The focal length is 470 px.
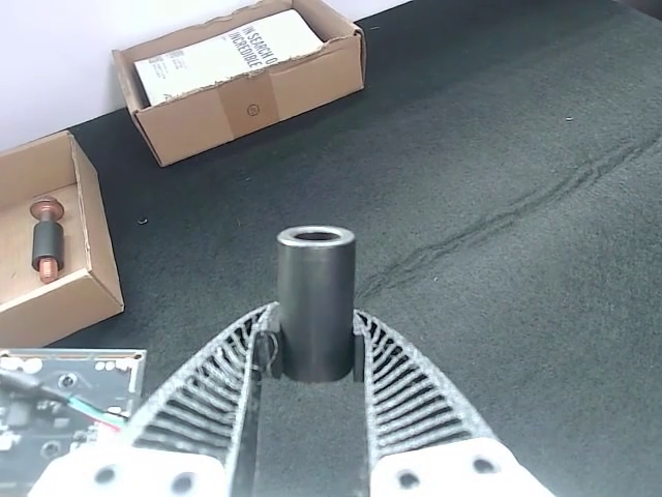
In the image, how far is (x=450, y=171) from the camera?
0.33 m

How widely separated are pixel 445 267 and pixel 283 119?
0.20m

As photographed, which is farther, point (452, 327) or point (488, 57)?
point (488, 57)

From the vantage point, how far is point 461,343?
9.72 inches

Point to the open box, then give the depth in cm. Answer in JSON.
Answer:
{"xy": [94, 250], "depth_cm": 29.4}

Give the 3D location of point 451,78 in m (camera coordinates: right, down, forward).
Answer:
(0.103, -0.138, 0.395)

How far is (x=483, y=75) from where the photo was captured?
38.9 centimetres

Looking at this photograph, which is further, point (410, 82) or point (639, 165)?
point (410, 82)

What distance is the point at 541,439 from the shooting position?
21.2cm

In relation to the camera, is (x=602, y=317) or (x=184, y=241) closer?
(x=602, y=317)

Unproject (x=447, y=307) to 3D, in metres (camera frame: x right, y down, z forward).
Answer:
(0.066, 0.035, 0.261)

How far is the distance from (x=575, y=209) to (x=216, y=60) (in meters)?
0.31

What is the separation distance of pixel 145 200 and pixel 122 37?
17.0cm

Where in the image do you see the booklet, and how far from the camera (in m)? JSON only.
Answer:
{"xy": [230, 60], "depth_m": 0.411}

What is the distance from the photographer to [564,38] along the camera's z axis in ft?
1.32

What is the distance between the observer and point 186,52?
0.43 meters

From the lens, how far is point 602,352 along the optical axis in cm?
23.1

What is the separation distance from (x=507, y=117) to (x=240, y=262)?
22.2cm

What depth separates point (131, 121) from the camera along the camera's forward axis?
17.30 inches
